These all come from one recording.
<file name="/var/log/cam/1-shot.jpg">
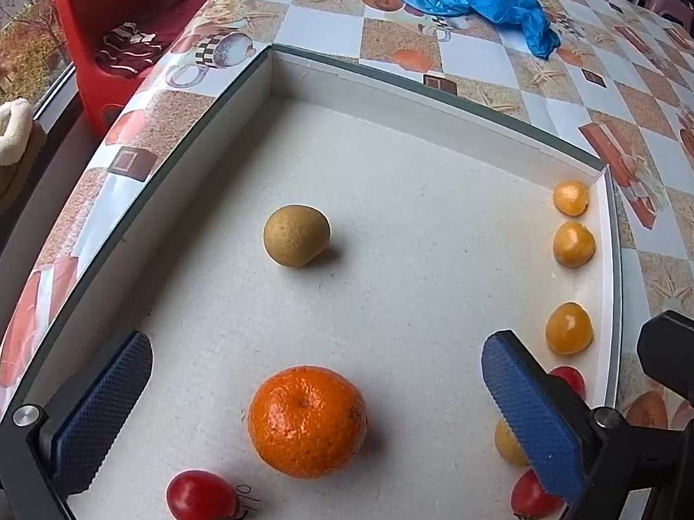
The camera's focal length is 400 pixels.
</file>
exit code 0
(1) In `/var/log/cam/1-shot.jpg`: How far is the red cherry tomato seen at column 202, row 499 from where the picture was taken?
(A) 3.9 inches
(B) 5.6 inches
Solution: A
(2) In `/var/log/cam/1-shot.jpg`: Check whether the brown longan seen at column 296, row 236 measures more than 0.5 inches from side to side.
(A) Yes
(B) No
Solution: A
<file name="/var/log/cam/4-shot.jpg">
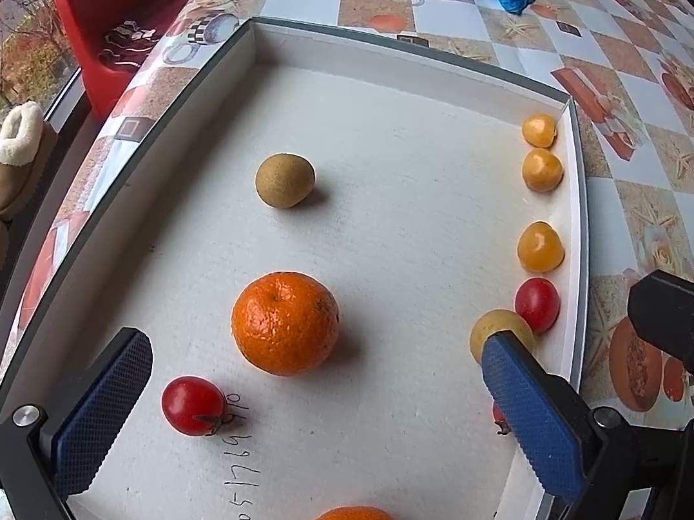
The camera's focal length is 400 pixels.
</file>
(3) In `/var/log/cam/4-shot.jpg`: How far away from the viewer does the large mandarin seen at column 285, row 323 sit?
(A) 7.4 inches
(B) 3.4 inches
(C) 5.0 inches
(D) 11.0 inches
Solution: C
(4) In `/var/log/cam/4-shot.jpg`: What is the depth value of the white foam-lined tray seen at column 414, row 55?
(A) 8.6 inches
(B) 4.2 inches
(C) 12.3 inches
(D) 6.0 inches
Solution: A
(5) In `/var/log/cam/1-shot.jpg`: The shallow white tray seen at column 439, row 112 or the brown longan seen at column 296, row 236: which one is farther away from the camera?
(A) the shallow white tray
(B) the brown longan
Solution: A
